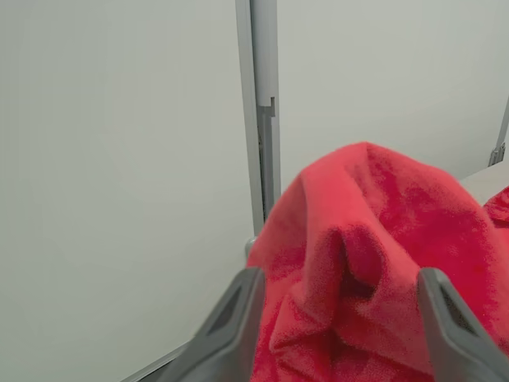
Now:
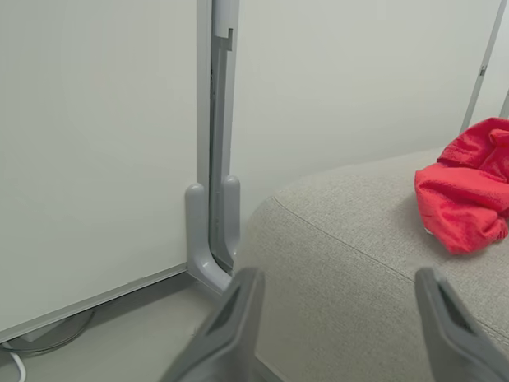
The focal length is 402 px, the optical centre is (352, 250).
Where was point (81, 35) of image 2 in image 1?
[149, 136]
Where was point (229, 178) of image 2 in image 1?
hidden
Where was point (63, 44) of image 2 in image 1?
[135, 146]
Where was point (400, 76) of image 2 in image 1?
[434, 99]
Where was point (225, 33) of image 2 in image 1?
[268, 102]
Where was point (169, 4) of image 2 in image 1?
[218, 90]
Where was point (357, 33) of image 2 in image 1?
[388, 71]
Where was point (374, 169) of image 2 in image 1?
hidden
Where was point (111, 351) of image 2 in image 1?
out of view
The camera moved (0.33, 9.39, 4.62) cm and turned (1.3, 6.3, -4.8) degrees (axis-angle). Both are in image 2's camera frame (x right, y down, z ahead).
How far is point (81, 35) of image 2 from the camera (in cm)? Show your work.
Match in image 1: (149, 136)
Lens distortion: too large to triangulate
Depth by eye ≈ 49.5 cm
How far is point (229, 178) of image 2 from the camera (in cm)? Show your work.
Match in image 1: hidden, so can't triangulate
Depth by eye ≈ 77.8 cm
